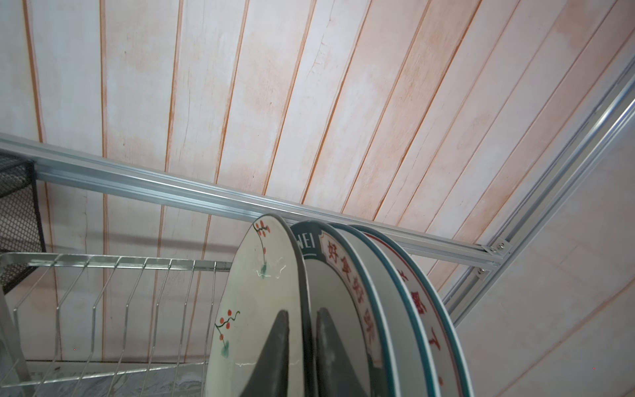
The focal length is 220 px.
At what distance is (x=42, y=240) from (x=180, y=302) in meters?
0.22

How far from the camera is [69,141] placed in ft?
0.93

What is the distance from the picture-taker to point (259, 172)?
34.3 cm

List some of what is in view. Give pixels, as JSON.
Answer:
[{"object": "flowered plate", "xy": [261, 292]}, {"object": "teal-rimmed plates", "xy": [346, 275]}]

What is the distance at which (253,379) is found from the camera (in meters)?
0.06

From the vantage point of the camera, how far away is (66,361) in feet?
1.31

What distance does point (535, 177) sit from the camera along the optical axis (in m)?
0.41

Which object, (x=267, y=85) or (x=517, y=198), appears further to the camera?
(x=517, y=198)

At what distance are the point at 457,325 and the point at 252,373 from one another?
64.4cm

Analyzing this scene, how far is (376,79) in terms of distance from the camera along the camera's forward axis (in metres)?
0.31

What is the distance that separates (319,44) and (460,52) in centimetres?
20.4

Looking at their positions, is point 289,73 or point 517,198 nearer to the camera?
point 289,73

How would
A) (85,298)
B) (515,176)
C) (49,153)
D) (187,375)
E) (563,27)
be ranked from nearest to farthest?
(49,153) → (563,27) → (85,298) → (515,176) → (187,375)

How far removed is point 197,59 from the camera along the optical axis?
273 mm

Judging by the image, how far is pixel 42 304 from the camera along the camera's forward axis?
36.8 centimetres

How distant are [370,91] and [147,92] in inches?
11.64

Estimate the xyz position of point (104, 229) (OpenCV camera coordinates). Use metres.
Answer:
(-0.301, 0.049, 0.339)

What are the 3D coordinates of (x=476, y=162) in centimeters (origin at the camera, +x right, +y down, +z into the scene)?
(30.9, -5.3, 39.0)
